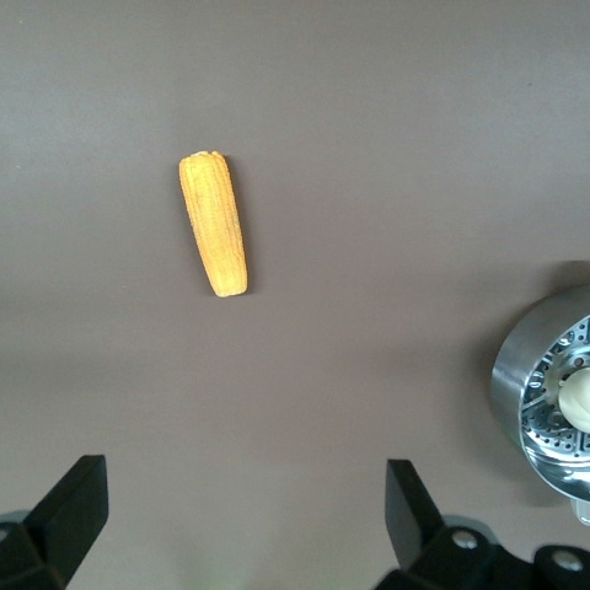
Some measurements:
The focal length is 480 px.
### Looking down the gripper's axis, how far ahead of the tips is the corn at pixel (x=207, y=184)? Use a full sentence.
The approach-axis offset between the TCP and the corn at pixel (x=207, y=184) is 340 millimetres.

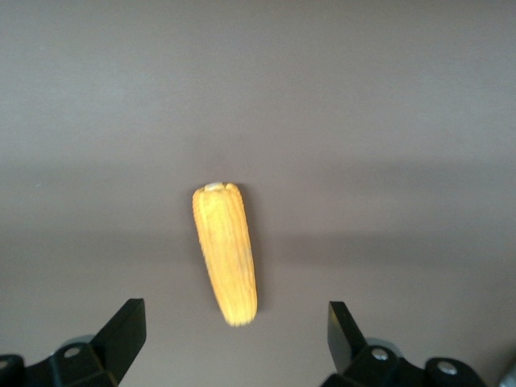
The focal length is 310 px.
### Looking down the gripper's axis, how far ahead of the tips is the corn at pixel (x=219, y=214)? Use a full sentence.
The approach-axis offset between the TCP and the corn at pixel (x=219, y=214) is 145 millimetres.

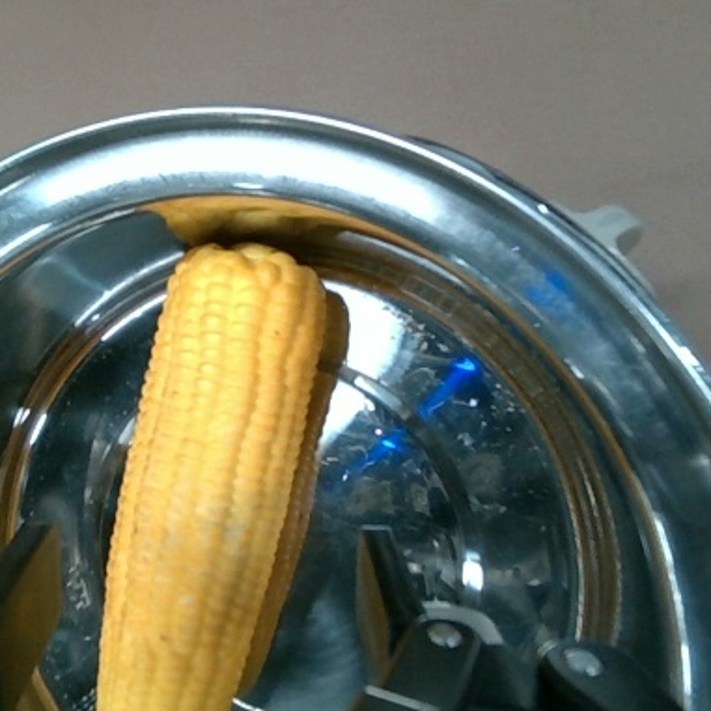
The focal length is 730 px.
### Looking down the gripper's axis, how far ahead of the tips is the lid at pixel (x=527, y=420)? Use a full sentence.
The approach-axis offset between the TCP and the lid at pixel (x=527, y=420) is 36 millimetres.

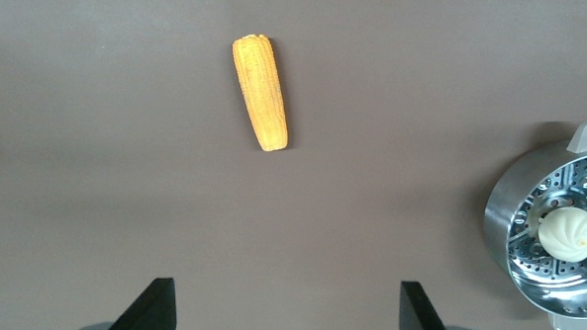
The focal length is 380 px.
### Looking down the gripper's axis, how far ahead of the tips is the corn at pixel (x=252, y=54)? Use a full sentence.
The approach-axis offset between the TCP and the corn at pixel (x=252, y=54) is 340 millimetres.

